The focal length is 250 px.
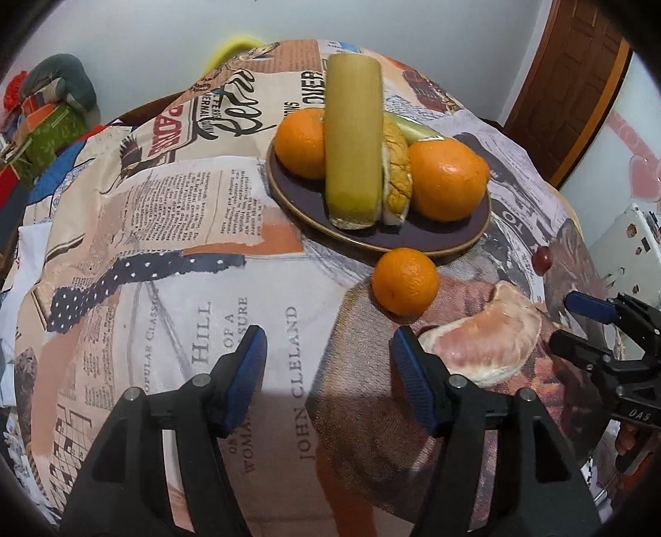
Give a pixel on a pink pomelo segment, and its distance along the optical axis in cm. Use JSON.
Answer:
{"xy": [483, 343], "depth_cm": 10.5}

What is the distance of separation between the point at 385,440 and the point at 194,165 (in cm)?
22.9

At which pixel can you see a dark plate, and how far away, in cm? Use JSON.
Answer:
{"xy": [434, 237], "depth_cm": 16.8}

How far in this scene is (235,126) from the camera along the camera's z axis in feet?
0.824

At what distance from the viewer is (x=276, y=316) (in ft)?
0.423

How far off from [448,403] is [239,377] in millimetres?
70

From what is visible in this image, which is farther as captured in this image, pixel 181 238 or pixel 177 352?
pixel 181 238

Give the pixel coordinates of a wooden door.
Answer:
(566, 82)

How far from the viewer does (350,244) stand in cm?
14.9

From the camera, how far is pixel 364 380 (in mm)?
114

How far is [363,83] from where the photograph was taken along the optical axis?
12.0 centimetres

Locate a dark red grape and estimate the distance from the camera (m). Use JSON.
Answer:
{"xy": [543, 257], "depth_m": 0.159}

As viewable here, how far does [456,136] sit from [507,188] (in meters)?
0.094

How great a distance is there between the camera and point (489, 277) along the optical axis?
0.155 metres

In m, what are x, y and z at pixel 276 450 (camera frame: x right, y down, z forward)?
(-0.025, 0.082, 0.090)

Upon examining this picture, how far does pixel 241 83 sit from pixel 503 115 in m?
2.373

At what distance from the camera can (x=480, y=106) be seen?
5.101ft

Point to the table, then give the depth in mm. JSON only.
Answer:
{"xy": [165, 256], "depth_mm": 134}

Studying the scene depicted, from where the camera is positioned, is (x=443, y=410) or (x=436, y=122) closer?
(x=443, y=410)

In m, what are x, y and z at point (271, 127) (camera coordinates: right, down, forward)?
(-0.066, -0.153, 0.243)

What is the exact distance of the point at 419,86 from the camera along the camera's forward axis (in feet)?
1.348

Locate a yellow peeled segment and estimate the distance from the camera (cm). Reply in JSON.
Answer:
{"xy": [398, 173], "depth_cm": 14.5}

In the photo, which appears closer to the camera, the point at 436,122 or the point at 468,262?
the point at 468,262
